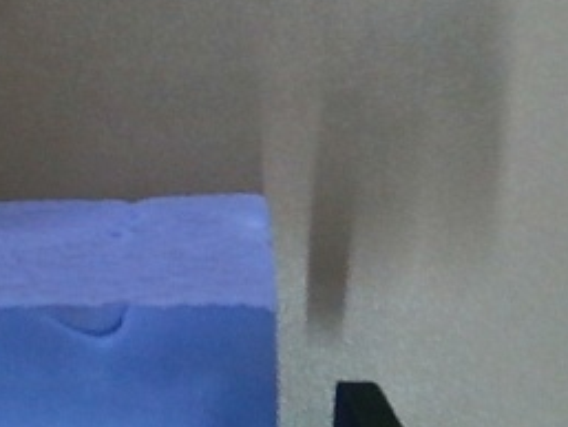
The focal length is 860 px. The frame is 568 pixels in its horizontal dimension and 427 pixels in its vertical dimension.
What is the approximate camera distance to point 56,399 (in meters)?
0.12

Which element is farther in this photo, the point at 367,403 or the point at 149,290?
the point at 367,403

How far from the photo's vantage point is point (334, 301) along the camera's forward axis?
0.18 m

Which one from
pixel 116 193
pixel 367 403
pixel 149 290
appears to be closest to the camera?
pixel 149 290

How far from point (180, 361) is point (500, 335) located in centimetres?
8.6

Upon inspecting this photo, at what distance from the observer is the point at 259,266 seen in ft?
0.43

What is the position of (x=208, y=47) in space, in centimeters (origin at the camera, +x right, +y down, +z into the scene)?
(-1.5, -3.2, 16.5)

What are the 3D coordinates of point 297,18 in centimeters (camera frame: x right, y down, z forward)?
(0.3, -3.7, 16.5)

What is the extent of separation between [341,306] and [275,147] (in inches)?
1.39

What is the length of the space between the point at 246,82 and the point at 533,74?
0.05 meters

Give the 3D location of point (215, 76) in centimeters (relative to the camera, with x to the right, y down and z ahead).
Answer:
(-1.3, -2.7, 16.7)

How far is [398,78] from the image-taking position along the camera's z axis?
16.9 cm

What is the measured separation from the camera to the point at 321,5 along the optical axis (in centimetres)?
16.4

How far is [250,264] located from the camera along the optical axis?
0.13 metres

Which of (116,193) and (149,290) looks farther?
(116,193)

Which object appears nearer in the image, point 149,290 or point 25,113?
point 149,290

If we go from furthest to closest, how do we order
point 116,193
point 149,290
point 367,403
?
point 116,193 → point 367,403 → point 149,290

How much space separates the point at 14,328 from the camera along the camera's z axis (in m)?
0.12

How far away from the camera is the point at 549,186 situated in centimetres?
17.6

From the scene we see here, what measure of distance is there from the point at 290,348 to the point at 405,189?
40 millimetres

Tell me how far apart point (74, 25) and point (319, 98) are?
1.98 inches

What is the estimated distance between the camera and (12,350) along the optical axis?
11.8cm

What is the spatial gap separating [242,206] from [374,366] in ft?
0.15
